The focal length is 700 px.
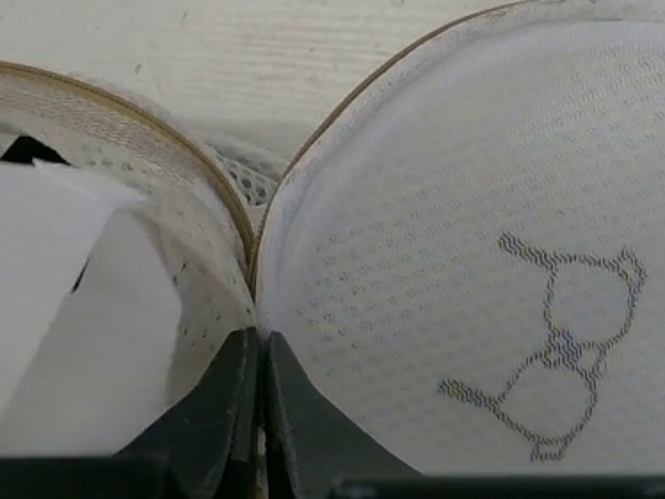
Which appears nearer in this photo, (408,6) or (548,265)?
(548,265)

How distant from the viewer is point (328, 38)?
224mm

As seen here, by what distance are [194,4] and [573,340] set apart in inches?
6.57

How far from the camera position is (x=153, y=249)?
0.151m

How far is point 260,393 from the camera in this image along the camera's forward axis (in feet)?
0.377

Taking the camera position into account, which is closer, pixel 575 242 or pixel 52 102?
pixel 52 102

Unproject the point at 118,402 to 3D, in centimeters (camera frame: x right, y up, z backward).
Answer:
(-4.7, -3.4, -15.0)

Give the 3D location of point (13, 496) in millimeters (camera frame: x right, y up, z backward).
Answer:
(-15, -12, -32)

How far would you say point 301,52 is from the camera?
0.749 feet

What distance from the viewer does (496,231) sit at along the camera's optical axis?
166 millimetres

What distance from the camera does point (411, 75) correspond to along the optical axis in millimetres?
153

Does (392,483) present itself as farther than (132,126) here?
No

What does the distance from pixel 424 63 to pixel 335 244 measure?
0.144 feet

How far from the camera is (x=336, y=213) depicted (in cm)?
15.6

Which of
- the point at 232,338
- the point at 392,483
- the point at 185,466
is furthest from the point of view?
the point at 232,338

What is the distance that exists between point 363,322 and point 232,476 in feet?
0.294

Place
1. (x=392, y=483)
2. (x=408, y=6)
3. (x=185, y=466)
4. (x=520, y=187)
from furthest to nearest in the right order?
(x=408, y=6) → (x=520, y=187) → (x=185, y=466) → (x=392, y=483)

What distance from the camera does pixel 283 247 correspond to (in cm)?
15.1

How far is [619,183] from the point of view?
0.165 meters

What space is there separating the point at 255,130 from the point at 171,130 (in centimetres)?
9.2

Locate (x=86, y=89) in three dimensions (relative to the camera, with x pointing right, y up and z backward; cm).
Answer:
(-5.3, 3.4, -14.5)

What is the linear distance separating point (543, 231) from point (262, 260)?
6.6 centimetres

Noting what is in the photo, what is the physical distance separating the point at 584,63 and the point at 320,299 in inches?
3.08
